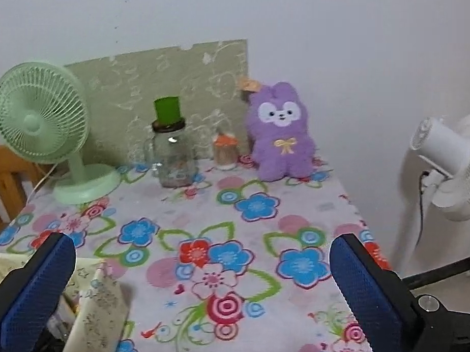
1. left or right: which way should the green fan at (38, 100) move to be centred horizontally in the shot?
Right
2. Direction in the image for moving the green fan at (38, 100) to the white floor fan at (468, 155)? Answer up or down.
Down
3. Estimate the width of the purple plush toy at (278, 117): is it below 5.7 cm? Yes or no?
No
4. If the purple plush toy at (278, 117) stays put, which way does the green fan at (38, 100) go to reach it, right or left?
Right
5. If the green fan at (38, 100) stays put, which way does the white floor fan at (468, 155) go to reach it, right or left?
Left
